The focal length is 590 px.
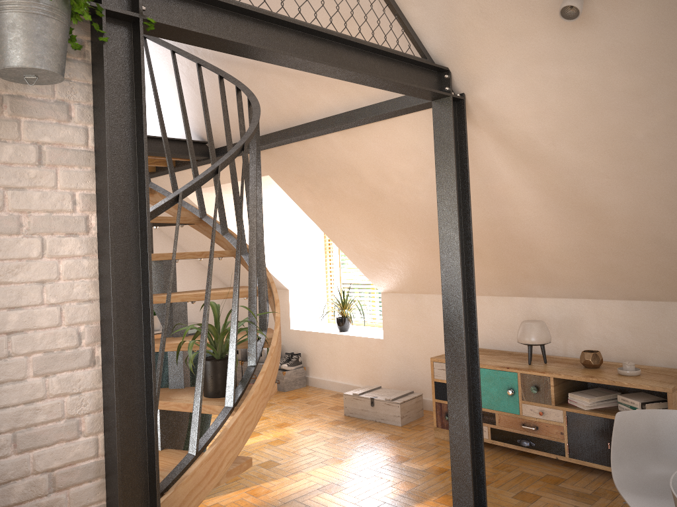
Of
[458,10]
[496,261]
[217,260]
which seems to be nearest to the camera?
[458,10]

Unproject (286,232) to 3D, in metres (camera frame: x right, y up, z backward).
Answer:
(-0.61, -0.04, -6.93)

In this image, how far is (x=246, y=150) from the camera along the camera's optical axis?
3523 millimetres

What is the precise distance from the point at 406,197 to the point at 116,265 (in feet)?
9.03

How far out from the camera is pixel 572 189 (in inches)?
139

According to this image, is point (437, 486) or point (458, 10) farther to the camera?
point (437, 486)

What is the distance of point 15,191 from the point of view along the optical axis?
1749 millimetres

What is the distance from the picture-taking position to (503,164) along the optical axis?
11.8 feet

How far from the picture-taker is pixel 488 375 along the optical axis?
4.32 meters

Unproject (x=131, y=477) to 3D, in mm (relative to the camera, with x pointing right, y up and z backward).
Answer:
(-672, -811, -1906)

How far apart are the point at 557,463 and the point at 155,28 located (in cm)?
373

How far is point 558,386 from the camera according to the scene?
4.01 m

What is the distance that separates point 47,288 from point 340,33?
5.49ft

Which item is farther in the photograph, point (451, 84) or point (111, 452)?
point (451, 84)

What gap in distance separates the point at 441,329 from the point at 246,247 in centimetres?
245

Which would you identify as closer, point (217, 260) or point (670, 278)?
point (670, 278)

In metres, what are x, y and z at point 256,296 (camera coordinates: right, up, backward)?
(-0.39, -0.32, -2.78)

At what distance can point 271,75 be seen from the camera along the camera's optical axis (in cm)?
389

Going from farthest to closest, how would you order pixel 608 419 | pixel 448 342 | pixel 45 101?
pixel 608 419
pixel 448 342
pixel 45 101

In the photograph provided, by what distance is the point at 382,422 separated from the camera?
16.8 ft

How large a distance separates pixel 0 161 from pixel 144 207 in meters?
0.43

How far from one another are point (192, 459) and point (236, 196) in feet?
5.70

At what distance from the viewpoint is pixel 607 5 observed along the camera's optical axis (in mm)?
2533
